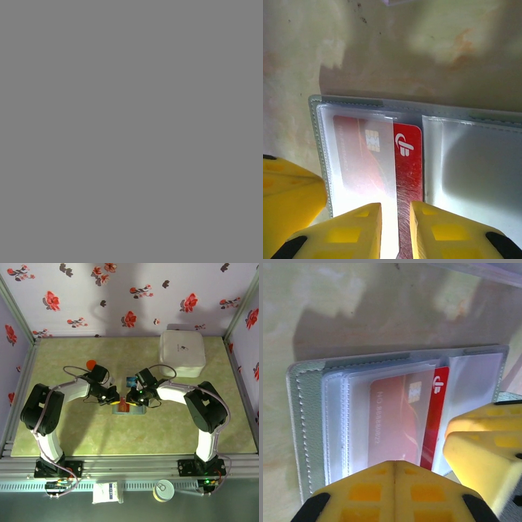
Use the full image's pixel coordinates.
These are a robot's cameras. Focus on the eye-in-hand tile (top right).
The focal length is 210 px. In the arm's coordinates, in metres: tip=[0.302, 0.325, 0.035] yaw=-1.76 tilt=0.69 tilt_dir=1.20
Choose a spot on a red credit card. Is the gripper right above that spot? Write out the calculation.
Red credit card: at (409, 162)
Spot straight below the gripper: (414, 195)
Error right in the picture: about -0.003 m
Error up in the picture: about 0.018 m
Picture right, in the arm's axes = (cos(yaw), sin(yaw)) = (cos(-1.76), sin(-1.76)) = (-0.188, -0.982)
Picture up, in the arm's axes = (-sin(yaw), cos(yaw)) = (0.982, -0.188)
Move = error right * picture right + error up * picture up = -0.003 * (-0.188, -0.982) + 0.018 * (0.982, -0.188) = (0.018, 0.000) m
Target = tip + move = (0.302, 0.325) + (0.018, 0.000) = (0.320, 0.325) m
Length of the move = sqrt(0.018^2 + 0.000^2) = 0.018 m
Lined up (within 0.02 m)? 0.018 < 0.02, so yes
